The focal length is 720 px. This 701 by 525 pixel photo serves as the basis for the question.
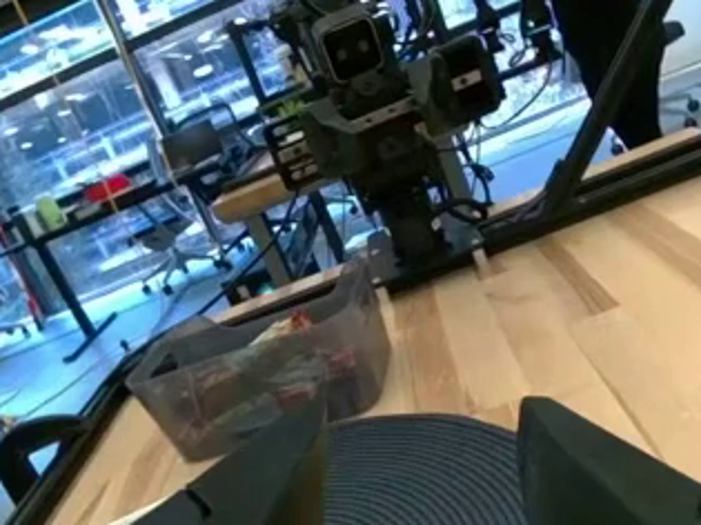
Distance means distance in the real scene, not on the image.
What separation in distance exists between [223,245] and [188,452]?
3.468 m

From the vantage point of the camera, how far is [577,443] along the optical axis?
86 mm

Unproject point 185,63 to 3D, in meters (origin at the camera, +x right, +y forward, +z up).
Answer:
(-1.002, 4.488, 1.207)

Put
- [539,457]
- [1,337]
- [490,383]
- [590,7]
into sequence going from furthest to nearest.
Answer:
[1,337], [590,7], [490,383], [539,457]

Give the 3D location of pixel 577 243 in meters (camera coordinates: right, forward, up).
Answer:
(0.220, 0.697, 0.018)

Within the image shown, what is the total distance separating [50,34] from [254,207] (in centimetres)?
312.8

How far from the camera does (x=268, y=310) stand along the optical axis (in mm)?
839

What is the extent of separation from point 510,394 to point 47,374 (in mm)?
4035

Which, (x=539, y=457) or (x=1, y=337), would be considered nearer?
(x=539, y=457)

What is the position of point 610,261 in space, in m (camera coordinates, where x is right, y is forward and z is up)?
(0.227, 0.625, 0.001)

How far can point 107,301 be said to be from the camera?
14.751 feet

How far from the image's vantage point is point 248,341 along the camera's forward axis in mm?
669

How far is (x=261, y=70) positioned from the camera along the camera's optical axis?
4.341 metres

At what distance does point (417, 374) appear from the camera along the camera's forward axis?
567 millimetres

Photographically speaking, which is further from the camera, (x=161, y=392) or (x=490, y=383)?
(x=161, y=392)

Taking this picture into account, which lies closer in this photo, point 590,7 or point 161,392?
point 161,392

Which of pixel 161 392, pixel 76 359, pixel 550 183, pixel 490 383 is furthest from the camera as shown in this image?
pixel 76 359

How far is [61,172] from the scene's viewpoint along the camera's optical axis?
466.8cm

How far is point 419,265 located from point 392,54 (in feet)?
0.788

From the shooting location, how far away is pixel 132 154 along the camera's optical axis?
15.131 feet

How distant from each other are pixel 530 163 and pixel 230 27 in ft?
6.171

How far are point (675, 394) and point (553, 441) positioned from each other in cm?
36.4

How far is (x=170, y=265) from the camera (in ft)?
14.172
